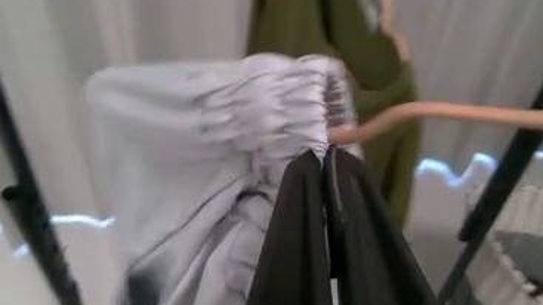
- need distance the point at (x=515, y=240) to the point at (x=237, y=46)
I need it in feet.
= 2.7
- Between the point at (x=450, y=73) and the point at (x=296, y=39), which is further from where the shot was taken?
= point at (x=450, y=73)
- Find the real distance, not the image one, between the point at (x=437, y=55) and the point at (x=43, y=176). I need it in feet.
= 3.8
